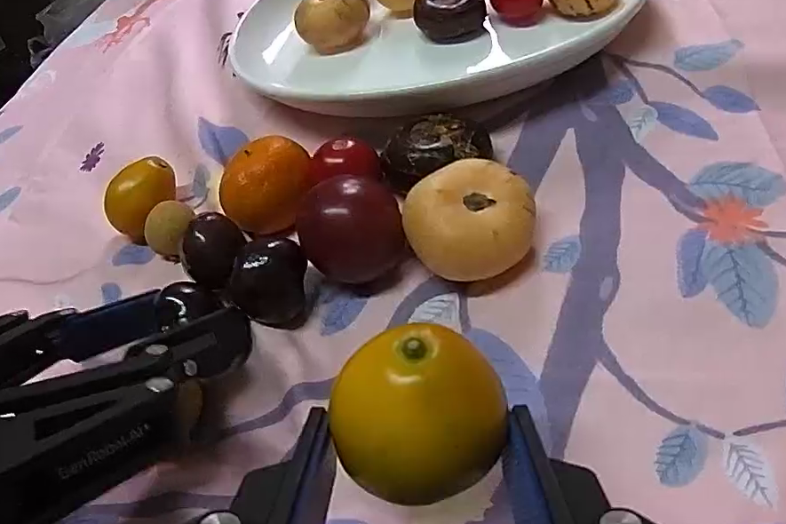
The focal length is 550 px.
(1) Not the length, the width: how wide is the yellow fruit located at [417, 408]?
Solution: 3.7 centimetres
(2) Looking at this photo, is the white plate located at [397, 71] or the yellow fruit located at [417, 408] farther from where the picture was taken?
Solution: The white plate
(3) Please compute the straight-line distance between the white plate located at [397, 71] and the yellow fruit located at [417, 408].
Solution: 22.6 centimetres
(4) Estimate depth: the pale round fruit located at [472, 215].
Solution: 18.0 centimetres
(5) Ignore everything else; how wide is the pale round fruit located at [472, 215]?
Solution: 4.5 centimetres
